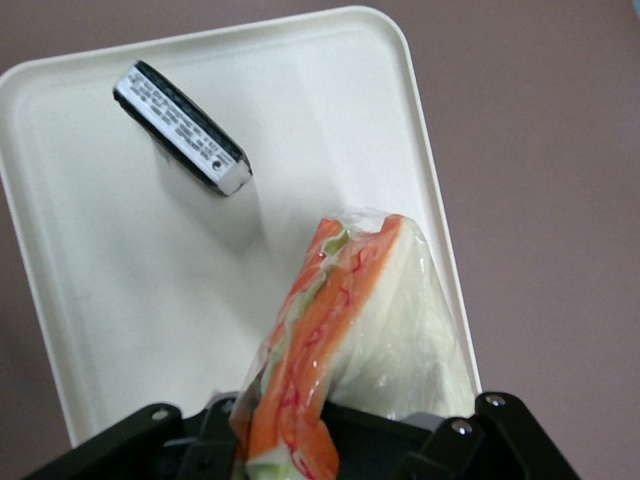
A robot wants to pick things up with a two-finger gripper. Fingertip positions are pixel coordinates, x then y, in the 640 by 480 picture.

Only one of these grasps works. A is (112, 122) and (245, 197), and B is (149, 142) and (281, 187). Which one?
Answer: A

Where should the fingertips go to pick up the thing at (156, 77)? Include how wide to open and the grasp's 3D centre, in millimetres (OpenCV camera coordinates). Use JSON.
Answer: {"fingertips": [[161, 170], [220, 107]], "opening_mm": 51, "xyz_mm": [-80, -61, 229]}

